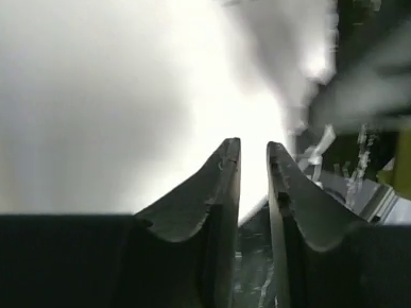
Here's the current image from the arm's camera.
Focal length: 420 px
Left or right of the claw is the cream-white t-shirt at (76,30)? left
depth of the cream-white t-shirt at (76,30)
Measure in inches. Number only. 4.8
